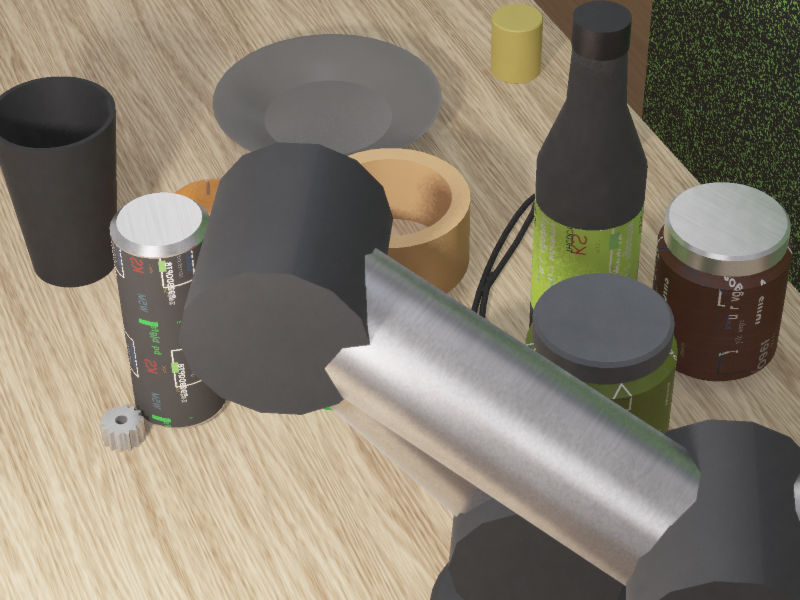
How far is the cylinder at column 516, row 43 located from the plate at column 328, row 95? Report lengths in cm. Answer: 13.4 centimetres
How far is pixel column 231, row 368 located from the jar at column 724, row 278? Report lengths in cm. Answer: 36.0 centimetres
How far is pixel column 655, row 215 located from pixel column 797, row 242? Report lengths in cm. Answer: 53.7 centimetres
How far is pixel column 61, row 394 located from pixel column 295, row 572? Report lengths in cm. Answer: 19.5 centimetres
